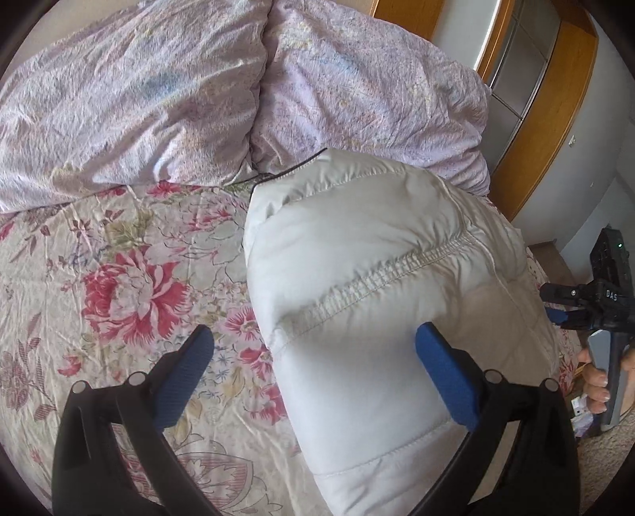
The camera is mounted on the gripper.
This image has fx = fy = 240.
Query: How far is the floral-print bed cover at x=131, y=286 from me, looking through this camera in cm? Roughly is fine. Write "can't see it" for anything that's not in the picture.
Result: Maybe 19 cm.
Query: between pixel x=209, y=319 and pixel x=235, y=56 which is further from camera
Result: Pixel x=235, y=56.
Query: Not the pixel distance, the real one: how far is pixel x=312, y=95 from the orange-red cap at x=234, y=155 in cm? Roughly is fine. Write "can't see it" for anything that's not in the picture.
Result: can't see it
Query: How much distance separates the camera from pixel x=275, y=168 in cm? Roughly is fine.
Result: Pixel x=275, y=168 sits about 34 cm away.
